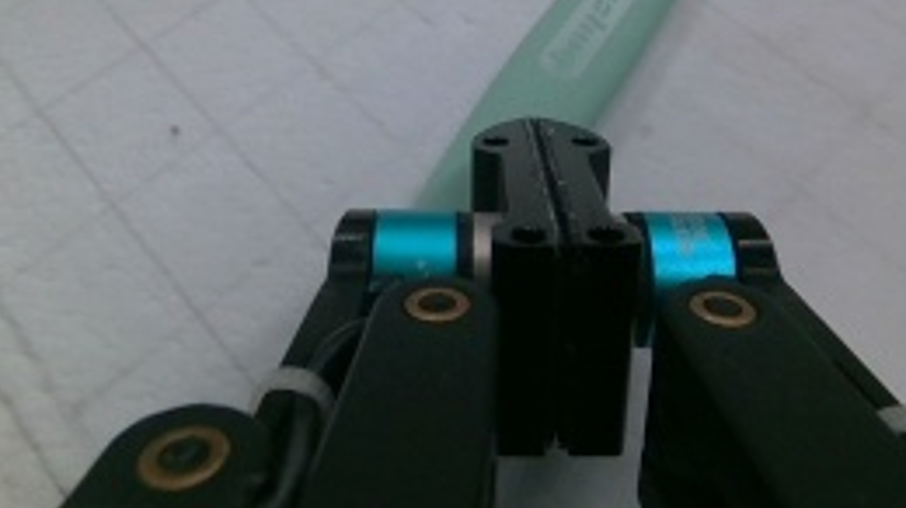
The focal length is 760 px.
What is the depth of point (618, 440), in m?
0.079
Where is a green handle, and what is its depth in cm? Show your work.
Location: (566, 71)
Opposite edges: (522, 40), (607, 102)
Size in the image = √((607 − 522)² + (102 − 40)²) = 105 px
Physical size ≈ 1.5 cm
Depth = focal length × physical size ÷ size in the image = 760 × 1.5 ÷ 105 = 10.9 cm
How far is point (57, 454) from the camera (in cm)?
9.7
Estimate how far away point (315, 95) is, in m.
0.126
